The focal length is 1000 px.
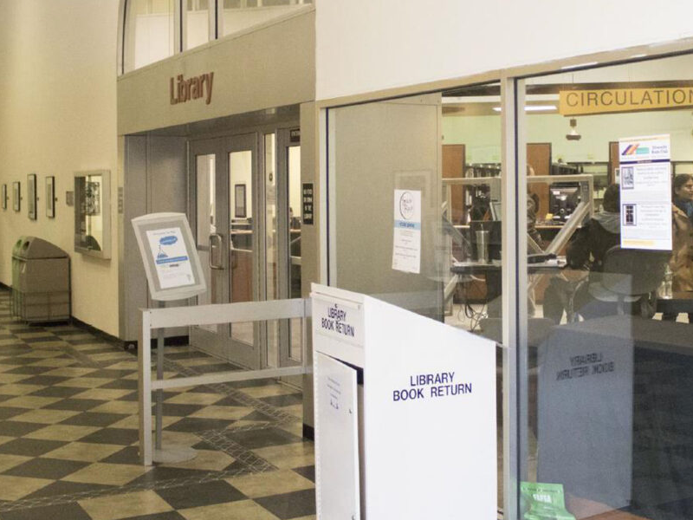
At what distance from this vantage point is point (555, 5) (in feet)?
11.1

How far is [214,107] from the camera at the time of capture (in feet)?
23.4

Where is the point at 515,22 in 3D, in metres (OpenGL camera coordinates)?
(0.61, 0.86, -3.59)

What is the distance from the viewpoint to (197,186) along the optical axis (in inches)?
363

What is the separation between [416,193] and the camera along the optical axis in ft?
15.6

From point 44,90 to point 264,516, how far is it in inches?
362

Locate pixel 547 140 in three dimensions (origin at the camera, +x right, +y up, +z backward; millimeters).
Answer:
(735, 435, -3606)

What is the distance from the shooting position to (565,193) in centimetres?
356

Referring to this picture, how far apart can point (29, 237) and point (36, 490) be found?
784 cm

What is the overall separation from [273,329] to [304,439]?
6.51 feet

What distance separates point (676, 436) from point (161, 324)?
9.65 ft

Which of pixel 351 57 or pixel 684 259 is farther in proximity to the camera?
pixel 351 57

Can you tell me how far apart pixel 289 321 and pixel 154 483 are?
102 inches

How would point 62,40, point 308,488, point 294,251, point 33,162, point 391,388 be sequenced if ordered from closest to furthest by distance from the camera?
point 391,388 < point 308,488 < point 294,251 < point 62,40 < point 33,162

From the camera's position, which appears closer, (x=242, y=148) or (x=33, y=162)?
(x=242, y=148)

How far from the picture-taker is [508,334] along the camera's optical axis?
369 cm

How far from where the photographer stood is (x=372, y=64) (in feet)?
15.6

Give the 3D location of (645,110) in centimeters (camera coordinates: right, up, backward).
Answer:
(96, 48, -317)

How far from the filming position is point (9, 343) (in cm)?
1001

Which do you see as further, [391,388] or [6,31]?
[6,31]

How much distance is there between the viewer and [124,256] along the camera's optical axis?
9391 mm

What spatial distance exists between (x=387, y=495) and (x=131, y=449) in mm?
2973

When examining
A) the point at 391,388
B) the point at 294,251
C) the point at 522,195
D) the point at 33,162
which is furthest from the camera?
the point at 33,162
